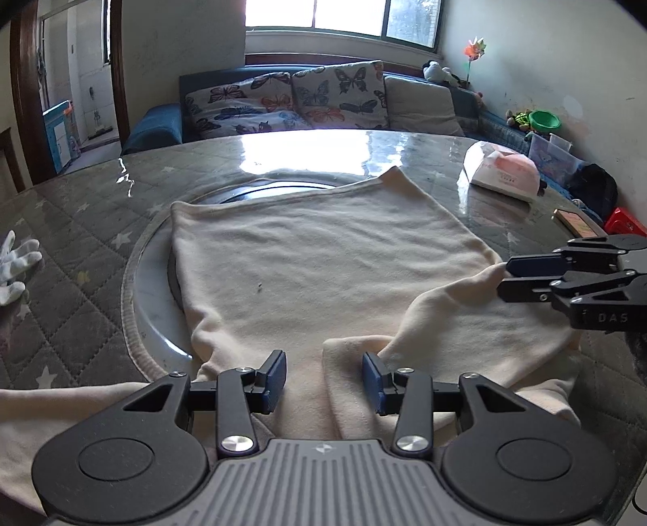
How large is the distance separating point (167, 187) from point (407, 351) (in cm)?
34.2

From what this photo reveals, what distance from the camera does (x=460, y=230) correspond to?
29.4 centimetres

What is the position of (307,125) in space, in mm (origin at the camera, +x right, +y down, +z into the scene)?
(-102, -904, 1539)

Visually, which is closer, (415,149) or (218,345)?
(218,345)

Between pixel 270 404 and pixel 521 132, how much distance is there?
2.52m

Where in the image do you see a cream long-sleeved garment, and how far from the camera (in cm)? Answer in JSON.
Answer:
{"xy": [324, 251], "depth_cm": 26.1}

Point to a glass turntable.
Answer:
[154, 291]

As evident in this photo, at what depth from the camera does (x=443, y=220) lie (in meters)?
0.31

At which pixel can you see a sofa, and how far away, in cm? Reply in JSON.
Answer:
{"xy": [279, 69], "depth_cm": 146.7}

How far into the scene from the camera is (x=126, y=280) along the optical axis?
21.7cm

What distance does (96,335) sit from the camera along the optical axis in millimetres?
174

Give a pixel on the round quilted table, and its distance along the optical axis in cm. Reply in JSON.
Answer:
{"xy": [81, 211], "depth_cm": 29.0}

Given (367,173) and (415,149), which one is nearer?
(367,173)

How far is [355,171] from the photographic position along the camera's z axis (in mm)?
394

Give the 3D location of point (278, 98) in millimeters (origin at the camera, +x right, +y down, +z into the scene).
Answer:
(-275, -1071, 1473)

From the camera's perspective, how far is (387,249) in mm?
271

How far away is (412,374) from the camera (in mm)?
103

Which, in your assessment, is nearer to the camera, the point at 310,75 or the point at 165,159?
the point at 165,159

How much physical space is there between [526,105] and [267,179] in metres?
2.53

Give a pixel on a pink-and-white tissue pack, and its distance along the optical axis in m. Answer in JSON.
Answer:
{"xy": [501, 174], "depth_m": 0.389}

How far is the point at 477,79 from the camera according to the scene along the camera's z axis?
2034 mm

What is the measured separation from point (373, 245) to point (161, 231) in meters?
0.21
